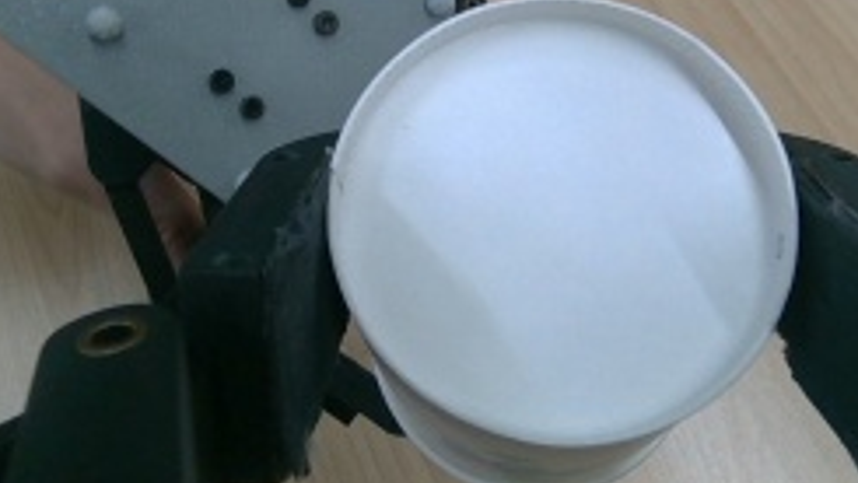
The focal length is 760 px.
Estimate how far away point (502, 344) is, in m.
0.08
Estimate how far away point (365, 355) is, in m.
0.31
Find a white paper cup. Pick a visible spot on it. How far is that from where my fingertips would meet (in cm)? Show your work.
Where the fingertips would meet: at (545, 187), depth ≈ 11.2 cm
White paper cup: at (562, 208), depth ≈ 8.3 cm
Ahead = object depth - fingertip depth = 8.3 - 11.2 = -2.9 cm
Right of the fingertips ≈ 0.0 cm
Down from the fingertips ≈ 0.1 cm
Total distance = √(ahead² + right² + down²) = √((-2.9)² + 0.0² + 0.1²) = 2.9 cm
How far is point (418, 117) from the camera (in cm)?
8.7
